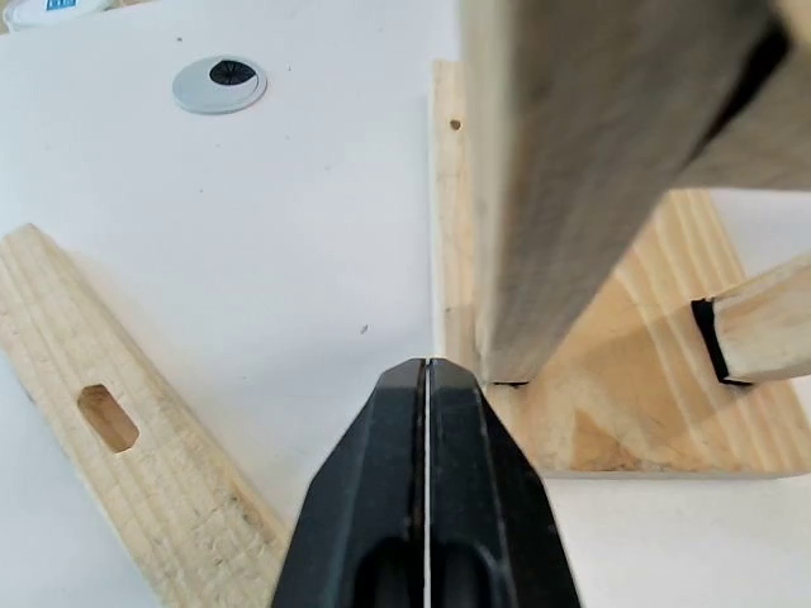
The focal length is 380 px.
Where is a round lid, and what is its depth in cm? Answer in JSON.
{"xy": [218, 85], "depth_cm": 27.0}
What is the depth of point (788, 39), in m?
0.043
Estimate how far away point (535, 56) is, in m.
0.046
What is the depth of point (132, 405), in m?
0.149
